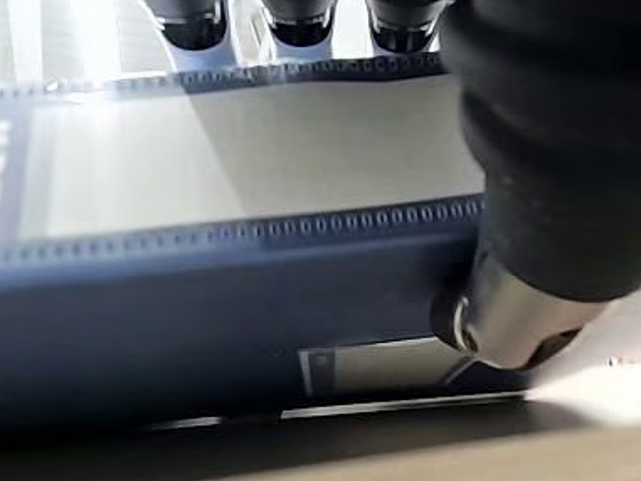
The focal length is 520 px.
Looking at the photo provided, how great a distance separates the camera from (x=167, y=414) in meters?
0.177

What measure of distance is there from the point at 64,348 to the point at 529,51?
0.347ft

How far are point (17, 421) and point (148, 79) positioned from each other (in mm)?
113

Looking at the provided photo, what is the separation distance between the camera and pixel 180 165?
102mm

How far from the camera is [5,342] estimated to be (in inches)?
4.29

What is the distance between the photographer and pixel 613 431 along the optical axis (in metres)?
0.112

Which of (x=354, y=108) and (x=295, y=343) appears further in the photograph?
(x=295, y=343)

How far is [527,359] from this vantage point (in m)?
0.105

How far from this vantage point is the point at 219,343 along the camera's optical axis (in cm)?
12.9

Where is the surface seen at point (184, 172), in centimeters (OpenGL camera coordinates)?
(-2.5, 1.2, -10.1)

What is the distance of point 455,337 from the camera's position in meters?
0.111

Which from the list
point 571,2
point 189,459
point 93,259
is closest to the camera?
point 571,2

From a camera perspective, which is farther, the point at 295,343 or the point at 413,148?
the point at 295,343

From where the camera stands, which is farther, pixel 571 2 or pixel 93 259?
pixel 93 259

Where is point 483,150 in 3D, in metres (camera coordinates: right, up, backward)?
(0.024, 0.013, -0.078)

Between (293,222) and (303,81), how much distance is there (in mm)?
32

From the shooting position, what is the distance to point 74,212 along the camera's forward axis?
97 mm

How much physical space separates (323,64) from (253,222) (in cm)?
3.9

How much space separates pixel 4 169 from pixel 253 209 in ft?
0.145

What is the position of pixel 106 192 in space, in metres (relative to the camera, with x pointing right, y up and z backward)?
(-0.038, 0.008, -0.098)

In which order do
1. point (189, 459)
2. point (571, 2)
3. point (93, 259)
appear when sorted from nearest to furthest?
point (571, 2) → point (93, 259) → point (189, 459)

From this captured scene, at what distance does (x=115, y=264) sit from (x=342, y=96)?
0.055 metres

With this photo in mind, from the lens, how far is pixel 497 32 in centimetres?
6.1
